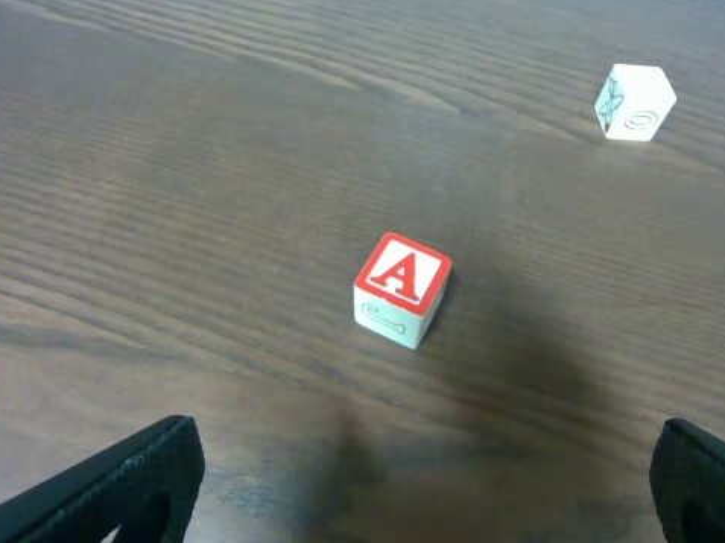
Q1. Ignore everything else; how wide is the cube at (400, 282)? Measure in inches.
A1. 1.3 inches

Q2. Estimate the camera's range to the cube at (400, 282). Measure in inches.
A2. 7.4 inches

